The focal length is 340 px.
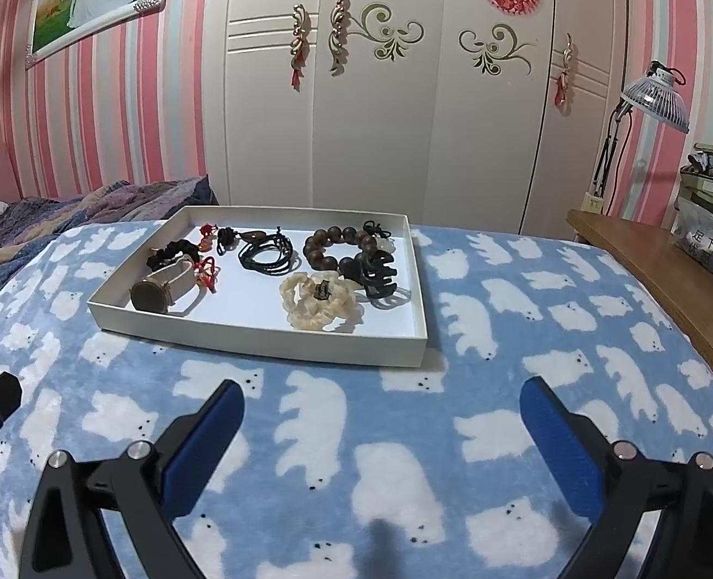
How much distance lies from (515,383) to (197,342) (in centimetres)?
27.3

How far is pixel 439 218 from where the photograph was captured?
1202 millimetres

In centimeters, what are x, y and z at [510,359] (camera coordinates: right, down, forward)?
(13.8, 6.4, 27.6)

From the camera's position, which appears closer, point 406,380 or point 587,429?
point 587,429

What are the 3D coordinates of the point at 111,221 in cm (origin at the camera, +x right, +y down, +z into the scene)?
(-93.5, -24.6, 100.3)

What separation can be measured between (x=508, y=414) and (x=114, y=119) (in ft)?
7.398

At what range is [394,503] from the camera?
17.5 cm

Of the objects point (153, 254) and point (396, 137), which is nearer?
point (153, 254)

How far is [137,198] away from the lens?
46.98 inches

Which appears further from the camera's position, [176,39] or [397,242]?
[176,39]

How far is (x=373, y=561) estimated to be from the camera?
0.469 ft

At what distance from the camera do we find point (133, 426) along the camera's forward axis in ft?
0.654

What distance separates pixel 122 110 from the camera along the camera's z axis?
4.579 ft

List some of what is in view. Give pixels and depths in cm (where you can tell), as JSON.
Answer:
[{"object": "red knotted cord", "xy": [208, 271]}, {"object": "cream carved bracelet", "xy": [319, 301]}, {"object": "black cord necklace", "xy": [265, 253]}, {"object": "pale band", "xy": [179, 280]}, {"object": "bear-print blanket", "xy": [379, 441], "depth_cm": 21.3}, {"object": "shallow white tray", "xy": [215, 326], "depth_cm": 25.2}]

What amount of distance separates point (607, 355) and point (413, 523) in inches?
10.11

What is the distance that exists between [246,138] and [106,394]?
102.8 cm

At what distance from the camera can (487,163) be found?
3.501 ft

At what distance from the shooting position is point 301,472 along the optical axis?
19.1cm
